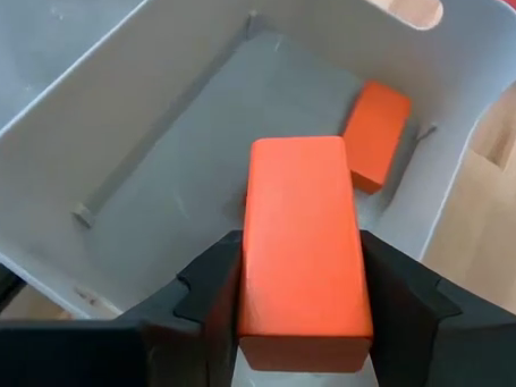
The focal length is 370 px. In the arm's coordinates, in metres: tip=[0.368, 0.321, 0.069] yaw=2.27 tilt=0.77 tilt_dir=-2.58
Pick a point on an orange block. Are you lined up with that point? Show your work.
Orange block: at (304, 245)
Where the gripper would land if lowered straight down: (300, 250)
Offset right in the picture: about -0.003 m
Offset up in the picture: about -0.002 m
Picture right, in the arm's axes = (cos(yaw), sin(yaw)) = (cos(2.27), sin(2.27)) = (-0.644, 0.765)
Picture up, in the arm's axes = (-sin(yaw), cos(yaw)) = (-0.765, -0.644)
Move = offset right * picture right + offset up * picture up = -0.003 * (-0.644, 0.765) + (-0.002) * (-0.765, -0.644) = (0.003, -0.001) m
Goal = tip + move = (0.368, 0.321) + (0.003, -0.001) = (0.371, 0.320) m
Length of the move = sqrt(0.003^2 + (-0.001)^2) = 0.003 m
Lined up (within 0.02 m)? 0.003 < 0.02, so yes
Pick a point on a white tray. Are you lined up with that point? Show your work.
White tray: at (37, 159)
Where the gripper would land if lowered straight down: (300, 250)
Offset right in the picture: about -0.086 m
Offset up in the picture: about 0.031 m
Picture right, in the arm's axes = (cos(yaw), sin(yaw)) = (cos(2.27), sin(2.27)) = (-0.644, 0.765)
Picture up, in the arm's axes = (-sin(yaw), cos(yaw)) = (-0.765, -0.644)
Move = offset right * picture right + offset up * picture up = -0.086 * (-0.644, 0.765) + 0.031 * (-0.765, -0.644) = (0.032, -0.086) m
Goal = tip + move = (0.368, 0.321) + (0.032, -0.086) = (0.400, 0.235) m
Length of the move = sqrt(0.032^2 + (-0.086)^2) = 0.092 m
Lined up (within 0.02 m)? 0.092 >= 0.02, so no
